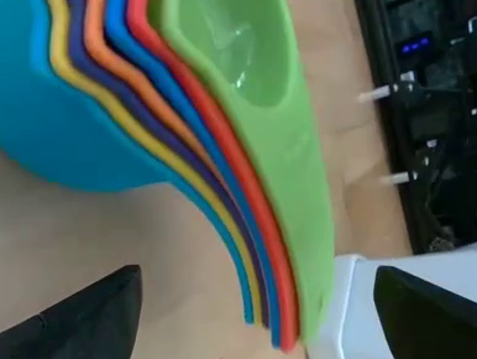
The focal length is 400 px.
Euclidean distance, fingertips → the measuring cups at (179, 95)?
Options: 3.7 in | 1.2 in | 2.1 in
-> 2.1 in
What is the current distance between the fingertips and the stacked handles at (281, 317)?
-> 0.8 in
